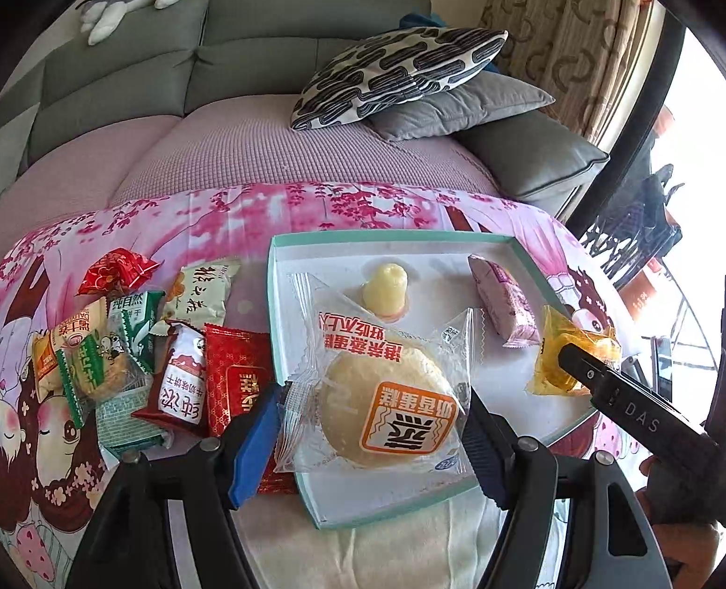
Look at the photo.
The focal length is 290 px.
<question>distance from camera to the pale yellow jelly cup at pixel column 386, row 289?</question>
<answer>23.0 centimetres</answer>
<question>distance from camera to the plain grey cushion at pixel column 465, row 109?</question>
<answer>46.0 centimetres</answer>
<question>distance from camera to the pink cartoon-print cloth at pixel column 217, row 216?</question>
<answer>29.5 centimetres</answer>
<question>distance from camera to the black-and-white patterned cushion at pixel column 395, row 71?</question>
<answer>38.3 centimetres</answer>
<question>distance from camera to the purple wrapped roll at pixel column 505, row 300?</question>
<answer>23.8 centimetres</answer>
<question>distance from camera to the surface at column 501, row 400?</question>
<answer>21.5 centimetres</answer>
